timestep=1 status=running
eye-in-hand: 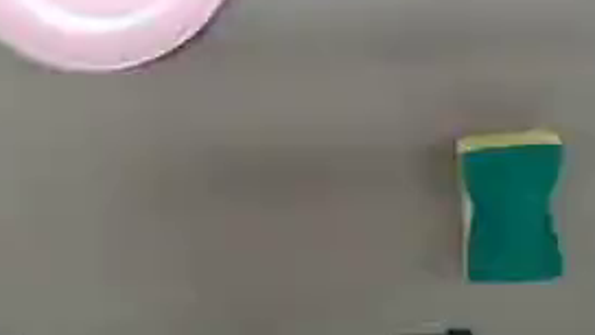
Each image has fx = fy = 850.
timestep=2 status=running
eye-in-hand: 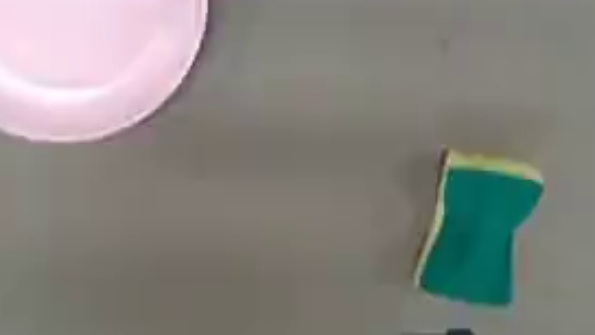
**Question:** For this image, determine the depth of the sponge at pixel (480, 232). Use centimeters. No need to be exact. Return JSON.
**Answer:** {"value_cm": 59}

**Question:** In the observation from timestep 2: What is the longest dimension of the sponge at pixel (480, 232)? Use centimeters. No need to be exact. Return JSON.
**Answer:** {"value_cm": 10}

